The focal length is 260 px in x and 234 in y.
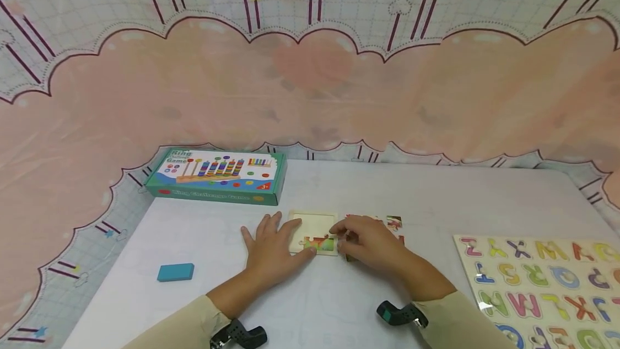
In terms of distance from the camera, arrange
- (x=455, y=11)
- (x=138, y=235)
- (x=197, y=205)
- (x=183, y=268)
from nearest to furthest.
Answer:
(x=455, y=11) → (x=183, y=268) → (x=138, y=235) → (x=197, y=205)

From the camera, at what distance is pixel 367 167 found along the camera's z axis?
696 mm

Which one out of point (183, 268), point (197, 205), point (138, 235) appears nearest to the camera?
point (183, 268)

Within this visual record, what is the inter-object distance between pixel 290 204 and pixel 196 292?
0.876 ft

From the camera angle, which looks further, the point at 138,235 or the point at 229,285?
the point at 138,235

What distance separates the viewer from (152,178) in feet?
1.997

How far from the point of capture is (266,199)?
0.595 meters

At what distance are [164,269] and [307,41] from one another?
1.726 ft

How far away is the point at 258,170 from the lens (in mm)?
623

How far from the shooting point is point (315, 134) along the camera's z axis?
0.631 m

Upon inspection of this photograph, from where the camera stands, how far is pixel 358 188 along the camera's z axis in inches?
25.17

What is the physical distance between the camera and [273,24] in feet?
1.423

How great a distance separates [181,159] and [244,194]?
205 mm

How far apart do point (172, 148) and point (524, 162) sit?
0.891 metres

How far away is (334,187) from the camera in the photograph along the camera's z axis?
64.3 centimetres

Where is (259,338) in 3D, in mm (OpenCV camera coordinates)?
(-76, 276, 397)

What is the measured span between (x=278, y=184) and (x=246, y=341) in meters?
0.342

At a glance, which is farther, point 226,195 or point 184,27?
point 226,195

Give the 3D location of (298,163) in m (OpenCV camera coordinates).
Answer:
(-0.030, -0.031, 0.703)

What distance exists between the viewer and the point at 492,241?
530 millimetres

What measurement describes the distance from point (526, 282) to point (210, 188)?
2.102ft

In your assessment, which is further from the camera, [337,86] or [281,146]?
[281,146]

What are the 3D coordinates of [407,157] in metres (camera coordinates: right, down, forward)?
(0.252, -0.048, 0.688)
